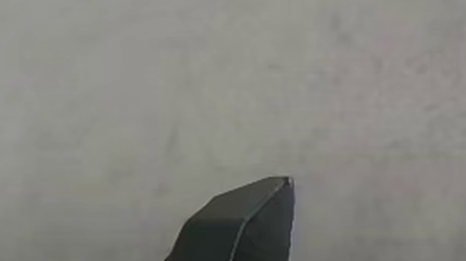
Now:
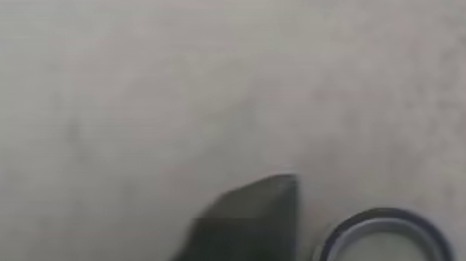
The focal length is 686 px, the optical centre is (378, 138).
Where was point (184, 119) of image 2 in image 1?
[408, 33]
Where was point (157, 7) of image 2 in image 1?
out of view
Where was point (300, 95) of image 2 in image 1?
out of view
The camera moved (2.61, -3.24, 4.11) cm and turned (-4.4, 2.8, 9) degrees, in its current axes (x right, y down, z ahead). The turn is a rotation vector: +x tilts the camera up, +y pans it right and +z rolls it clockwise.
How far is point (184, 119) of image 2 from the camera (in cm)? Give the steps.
In image 1: (408, 33)
Lens distortion: small
With the camera's turn undone = (408, 33) rotated by (4.4, -2.8, -9) degrees = (354, -22)
Shift in x = 354 − 184 = 170 px
Pixels from centre = 354 − 378 = -24 px
Depth = (focal length × move right − pixels from centre × move ahead) / shift = (686 × 2.61 − (-24) × 4.11) / 170 = (1790.46 − (-98.64)) / 170 = 1889.1 / 170 = 11.1 cm
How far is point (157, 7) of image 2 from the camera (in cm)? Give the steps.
In image 1: out of view, so can't triangulate
Depth by eye ≈ 12.6 cm
